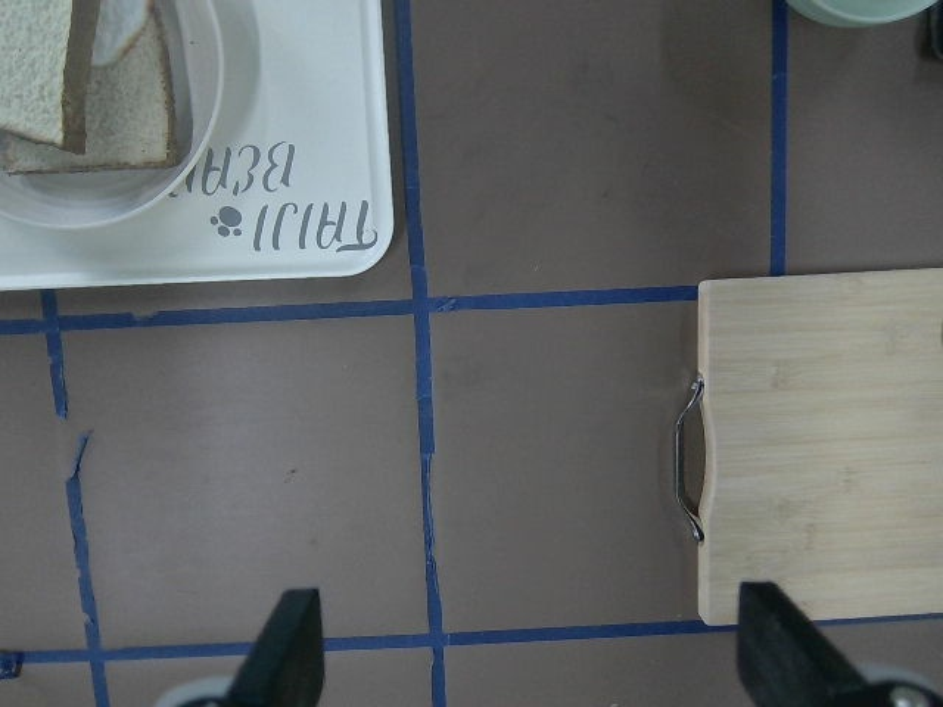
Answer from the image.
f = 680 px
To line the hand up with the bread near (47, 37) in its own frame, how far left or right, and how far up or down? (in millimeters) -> 252 millimeters to the left / 214 millimeters up
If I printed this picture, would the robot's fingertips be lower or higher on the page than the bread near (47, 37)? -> Lower
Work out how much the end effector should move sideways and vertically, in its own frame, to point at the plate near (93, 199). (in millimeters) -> 261 millimeters to the left / 132 millimeters up
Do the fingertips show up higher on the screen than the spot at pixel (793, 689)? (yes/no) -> Yes
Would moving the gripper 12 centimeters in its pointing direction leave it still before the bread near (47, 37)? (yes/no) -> Yes
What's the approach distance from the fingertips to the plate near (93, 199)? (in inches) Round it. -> 12 inches
